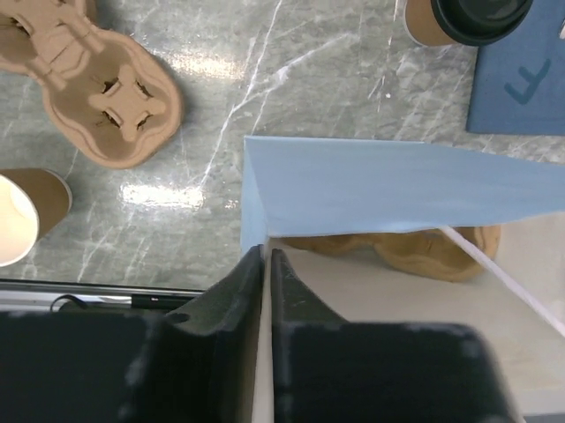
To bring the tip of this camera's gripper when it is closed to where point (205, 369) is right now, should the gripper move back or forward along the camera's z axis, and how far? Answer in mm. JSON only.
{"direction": "back", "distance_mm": 100}

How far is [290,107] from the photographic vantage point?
38.0cm

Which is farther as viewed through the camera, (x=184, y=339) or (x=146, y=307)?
(x=146, y=307)

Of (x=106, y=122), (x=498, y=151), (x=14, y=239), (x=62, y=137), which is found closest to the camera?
(x=14, y=239)

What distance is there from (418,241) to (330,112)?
0.168 m

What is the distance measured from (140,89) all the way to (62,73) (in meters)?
0.066

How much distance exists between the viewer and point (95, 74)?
0.313 m

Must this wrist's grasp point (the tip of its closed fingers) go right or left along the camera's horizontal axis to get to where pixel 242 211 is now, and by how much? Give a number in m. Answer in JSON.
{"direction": "left", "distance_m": 0.040}

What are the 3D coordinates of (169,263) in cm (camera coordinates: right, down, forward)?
(-13.5, 6.1, 41.7)

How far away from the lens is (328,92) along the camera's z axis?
0.379m

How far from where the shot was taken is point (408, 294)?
0.306m

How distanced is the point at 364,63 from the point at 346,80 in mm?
26

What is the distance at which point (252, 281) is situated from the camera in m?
0.102

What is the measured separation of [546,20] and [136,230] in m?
0.513

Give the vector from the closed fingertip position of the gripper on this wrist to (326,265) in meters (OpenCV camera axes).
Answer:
(0.050, 0.034, 0.195)

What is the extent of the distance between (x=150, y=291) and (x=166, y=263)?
1.66 inches

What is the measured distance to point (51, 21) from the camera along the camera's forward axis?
0.289 metres

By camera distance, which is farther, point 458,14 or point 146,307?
point 146,307

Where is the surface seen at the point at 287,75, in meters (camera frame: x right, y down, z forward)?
(0.006, -0.149, 0.370)

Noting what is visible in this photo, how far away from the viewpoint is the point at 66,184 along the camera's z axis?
376 mm

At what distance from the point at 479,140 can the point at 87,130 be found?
42.6 cm

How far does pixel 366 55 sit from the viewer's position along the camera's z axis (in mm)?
372

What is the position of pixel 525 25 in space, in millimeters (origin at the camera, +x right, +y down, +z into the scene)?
(265, -205, 371)

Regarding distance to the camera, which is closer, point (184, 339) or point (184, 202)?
point (184, 339)

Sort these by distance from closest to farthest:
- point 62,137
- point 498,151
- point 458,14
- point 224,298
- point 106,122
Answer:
point 224,298, point 458,14, point 106,122, point 62,137, point 498,151

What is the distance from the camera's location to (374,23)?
0.364m

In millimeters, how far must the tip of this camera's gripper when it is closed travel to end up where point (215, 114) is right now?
266
